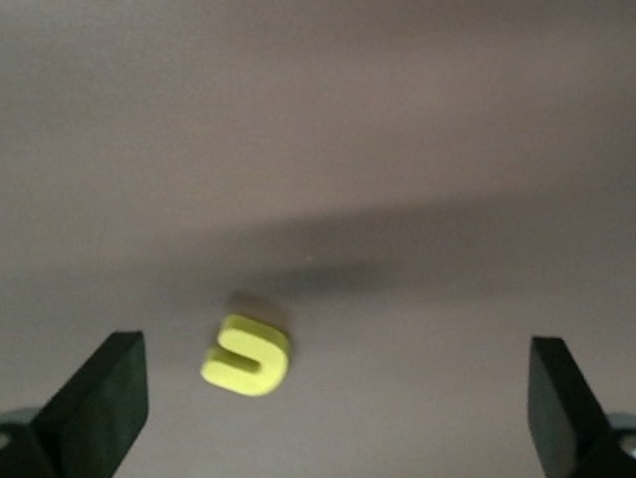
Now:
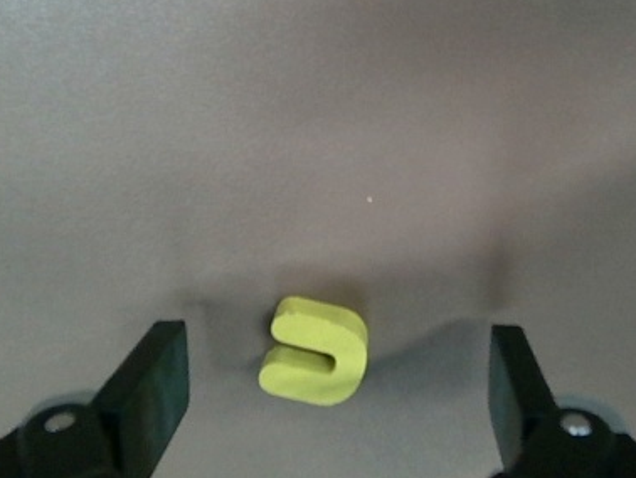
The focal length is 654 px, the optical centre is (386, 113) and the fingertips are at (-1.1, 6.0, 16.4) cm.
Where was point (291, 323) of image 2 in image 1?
[232, 337]
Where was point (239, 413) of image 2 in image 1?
[181, 393]
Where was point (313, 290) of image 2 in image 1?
[254, 311]
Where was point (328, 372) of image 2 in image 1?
[255, 373]
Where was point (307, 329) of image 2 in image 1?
[243, 342]
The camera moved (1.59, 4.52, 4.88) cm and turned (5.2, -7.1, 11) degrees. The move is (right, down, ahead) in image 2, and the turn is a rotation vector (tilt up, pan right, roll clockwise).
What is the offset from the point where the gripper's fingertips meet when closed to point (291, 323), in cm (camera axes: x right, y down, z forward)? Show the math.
Match in image 1: (232, 337)
Lens distortion: small
Corrected for the turn = (232, 337) rotated by (-5.2, 7.1, -11) degrees = (363, 419)
Shift in y = 419 - 323 = 96 px
Pixels from centre = 419 - 113 = 306 px
Depth = (focal length * move down - pixels from centre * move ahead) / shift = (654 * 4.52 - 306 * 4.88) / 96 = (2956.08 - 1493.28) / 96 = 1462.8 / 96 = 15.2 cm
Right of the camera = (x - centre x) * depth / focal length = (291 - 386) * 15.2 / 654 = -2.2 cm
Down from the camera = (y - centre y) * depth / focal length = (323 - 113) * 15.2 / 654 = 4.9 cm
From the fingertips = (right, down, depth) - fingertips = (-2.2, 4.9, 15.2) - (-1.1, 6.0, 16.4) = (-1.1, -1.1, -1.2) cm
Would the fingertips close on that exact spot? maybe
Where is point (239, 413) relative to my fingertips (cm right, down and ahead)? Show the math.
Match in image 1: (181, 393)
Lens distortion: small
Corrected for the turn = (181, 393) rotated by (-5.2, 7.1, -11) degrees = (323, 485)
Shift in x = 323 - 239 = 84 px
Pixels from centre = 323 - 386 = -63 px
Depth = (focal length * move right - pixels from centre * move ahead) / shift = (654 * 1.59 - (-63) * 4.88) / 84 = (1039.86 - (-307.44)) / 84 = 1347.3 / 84 = 16.0 cm
Right of the camera = (x - centre x) * depth / focal length = (239 - 386) * 16.0 / 654 = -3.6 cm
Down from the camera = (y - centre y) * depth / focal length = (413 - 113) * 16.0 / 654 = 7.3 cm
From the fingertips = (right, down, depth) - fingertips = (-3.6, 7.3, 16.0) - (-1.1, 6.0, 16.4) = (-2.5, 1.3, -0.4) cm
Would the fingertips close on that exact spot? maybe
